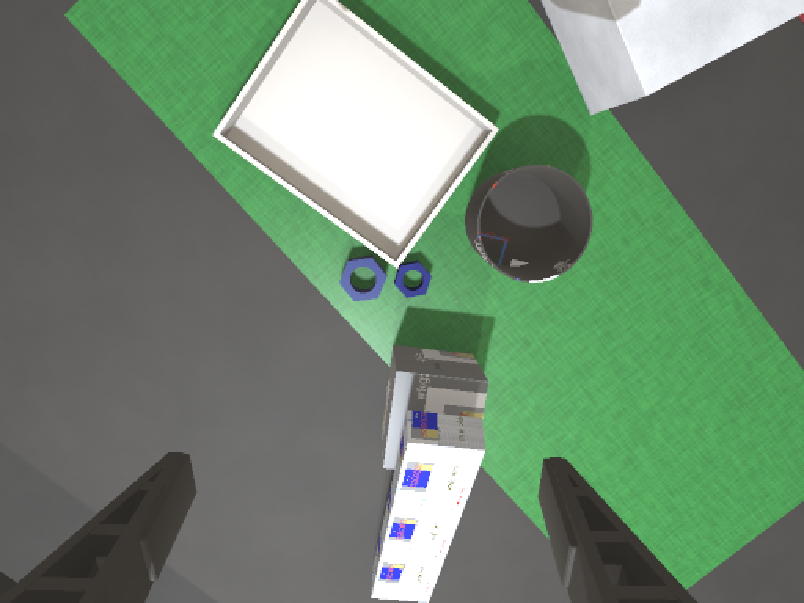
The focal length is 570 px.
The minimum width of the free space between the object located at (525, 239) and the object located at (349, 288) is 6.9cm.
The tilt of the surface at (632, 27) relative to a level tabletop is 0°.
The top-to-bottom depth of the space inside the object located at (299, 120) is 2.0cm.
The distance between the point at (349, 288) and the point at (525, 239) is 14.4cm.
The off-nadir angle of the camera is 11°.
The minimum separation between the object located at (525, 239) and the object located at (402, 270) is 3.9cm.
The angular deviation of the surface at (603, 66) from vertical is 0°.
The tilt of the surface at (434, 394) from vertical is 90°.
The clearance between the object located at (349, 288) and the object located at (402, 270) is 0.7cm.
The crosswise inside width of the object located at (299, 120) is 11.8cm.
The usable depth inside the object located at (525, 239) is 6.1cm.
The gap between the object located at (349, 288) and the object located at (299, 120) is 0.5cm.
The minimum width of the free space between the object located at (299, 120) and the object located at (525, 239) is 1.5cm.
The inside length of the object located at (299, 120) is 15.5cm.
